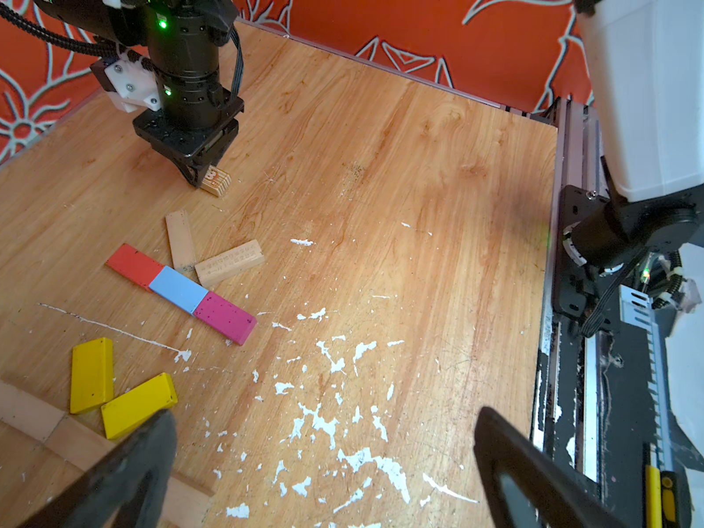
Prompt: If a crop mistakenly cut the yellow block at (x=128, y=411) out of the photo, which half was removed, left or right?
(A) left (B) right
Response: (A)

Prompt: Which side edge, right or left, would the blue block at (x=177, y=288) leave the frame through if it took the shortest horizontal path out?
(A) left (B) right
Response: (A)

